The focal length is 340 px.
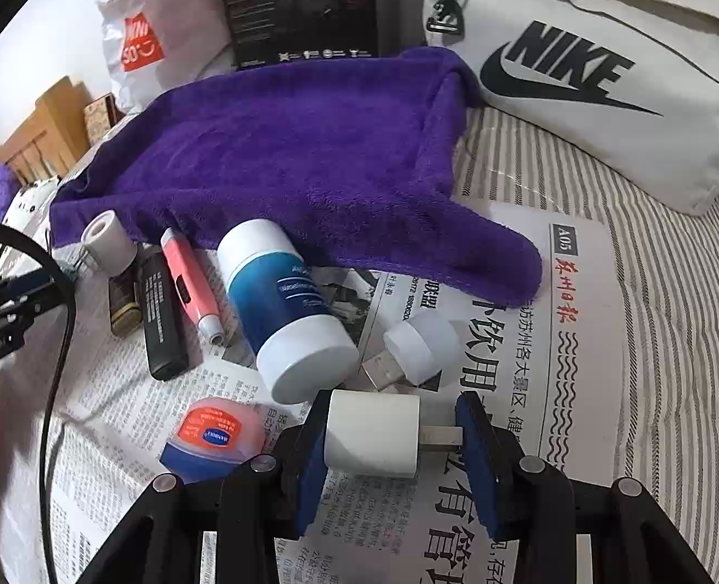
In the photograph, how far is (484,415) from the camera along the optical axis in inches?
3.56

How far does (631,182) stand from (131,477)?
0.368 meters

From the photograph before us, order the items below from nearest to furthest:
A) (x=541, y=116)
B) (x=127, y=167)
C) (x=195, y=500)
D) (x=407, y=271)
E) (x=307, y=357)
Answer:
(x=195, y=500) → (x=307, y=357) → (x=407, y=271) → (x=541, y=116) → (x=127, y=167)

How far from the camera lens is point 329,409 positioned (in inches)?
3.81

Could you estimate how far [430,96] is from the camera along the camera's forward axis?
9.18 inches

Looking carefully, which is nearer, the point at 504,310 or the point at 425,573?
the point at 425,573

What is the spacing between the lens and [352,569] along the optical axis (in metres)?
0.086

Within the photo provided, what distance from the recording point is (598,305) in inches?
5.01

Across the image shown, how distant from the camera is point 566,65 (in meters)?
0.166

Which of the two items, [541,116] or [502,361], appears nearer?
[502,361]

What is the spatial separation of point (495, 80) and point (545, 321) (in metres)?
0.209

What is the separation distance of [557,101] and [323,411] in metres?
0.257

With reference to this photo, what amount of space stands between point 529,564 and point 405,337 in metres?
0.087

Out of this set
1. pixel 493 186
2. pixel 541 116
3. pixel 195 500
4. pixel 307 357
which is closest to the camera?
pixel 195 500

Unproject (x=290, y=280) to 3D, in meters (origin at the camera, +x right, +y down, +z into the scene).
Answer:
(-0.026, -0.005, 0.124)

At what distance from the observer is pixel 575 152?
0.692ft

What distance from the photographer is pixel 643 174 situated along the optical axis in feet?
0.570

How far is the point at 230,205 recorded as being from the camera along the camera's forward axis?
0.152 meters

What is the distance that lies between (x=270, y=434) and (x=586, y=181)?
0.247 meters

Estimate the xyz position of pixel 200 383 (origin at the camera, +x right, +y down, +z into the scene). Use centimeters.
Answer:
(-7.3, 4.0, 13.7)

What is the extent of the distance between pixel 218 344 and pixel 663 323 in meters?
0.225

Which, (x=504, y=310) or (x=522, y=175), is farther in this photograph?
(x=522, y=175)

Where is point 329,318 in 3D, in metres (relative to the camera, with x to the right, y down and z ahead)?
(-0.011, 0.009, 0.119)
